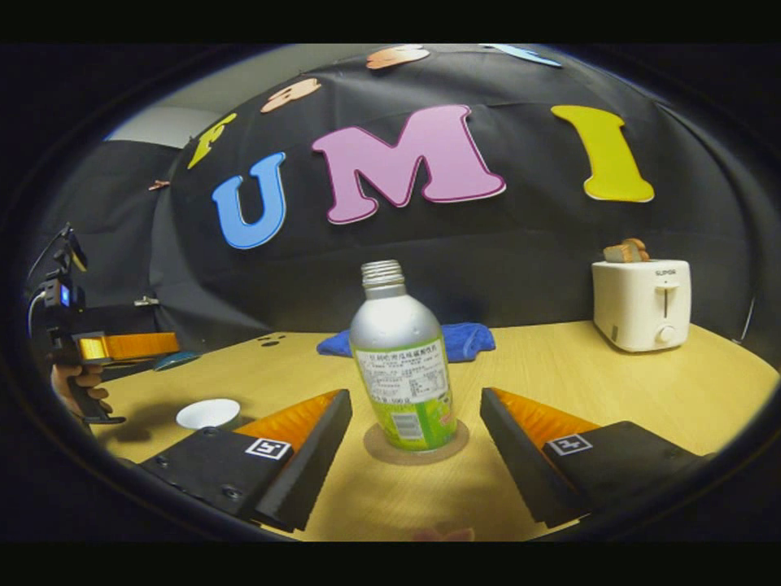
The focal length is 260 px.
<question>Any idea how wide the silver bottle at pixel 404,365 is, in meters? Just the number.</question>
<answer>0.068</answer>
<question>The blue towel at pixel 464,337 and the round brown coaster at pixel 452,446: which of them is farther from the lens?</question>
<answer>blue towel</answer>
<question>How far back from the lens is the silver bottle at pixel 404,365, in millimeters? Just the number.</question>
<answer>178</answer>
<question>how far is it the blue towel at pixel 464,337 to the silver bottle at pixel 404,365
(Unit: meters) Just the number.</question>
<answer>0.294</answer>
